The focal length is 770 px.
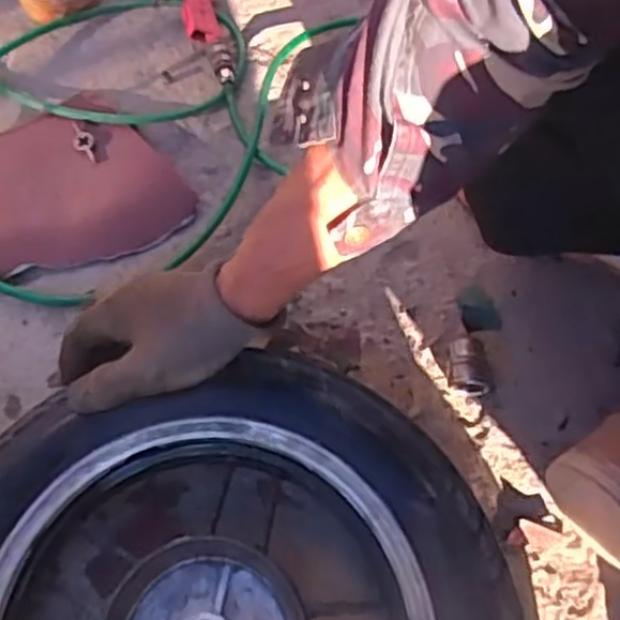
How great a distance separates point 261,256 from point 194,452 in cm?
15.4

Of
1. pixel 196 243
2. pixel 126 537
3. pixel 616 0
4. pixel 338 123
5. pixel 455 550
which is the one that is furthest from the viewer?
pixel 196 243

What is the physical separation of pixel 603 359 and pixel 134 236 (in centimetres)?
39.4

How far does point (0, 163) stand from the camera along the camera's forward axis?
67.6 cm

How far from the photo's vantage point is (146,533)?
570mm

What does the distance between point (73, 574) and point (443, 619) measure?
24.9 cm

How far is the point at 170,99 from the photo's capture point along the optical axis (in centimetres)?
74.0

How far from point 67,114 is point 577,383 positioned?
0.501m

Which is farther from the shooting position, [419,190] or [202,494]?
[202,494]

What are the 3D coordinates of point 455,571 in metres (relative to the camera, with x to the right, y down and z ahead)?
(0.086, 0.153, 0.486)

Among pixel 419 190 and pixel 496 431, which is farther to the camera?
pixel 496 431

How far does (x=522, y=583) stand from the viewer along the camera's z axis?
21.94 inches

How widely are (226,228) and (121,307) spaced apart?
0.184 meters

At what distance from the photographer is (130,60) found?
2.501ft

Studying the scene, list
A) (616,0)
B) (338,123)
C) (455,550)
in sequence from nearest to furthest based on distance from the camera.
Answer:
1. (616,0)
2. (338,123)
3. (455,550)

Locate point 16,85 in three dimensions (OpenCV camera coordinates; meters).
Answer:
(-0.290, -0.221, 0.732)

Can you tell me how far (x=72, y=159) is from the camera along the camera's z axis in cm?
68.1

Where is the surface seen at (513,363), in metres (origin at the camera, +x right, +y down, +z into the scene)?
(0.158, 0.040, 0.619)

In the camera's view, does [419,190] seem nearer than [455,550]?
Yes

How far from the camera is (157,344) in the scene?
483mm

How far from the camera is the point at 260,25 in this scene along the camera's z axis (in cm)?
78.6

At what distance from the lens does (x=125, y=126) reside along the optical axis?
702 mm

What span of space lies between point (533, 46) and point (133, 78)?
519 mm
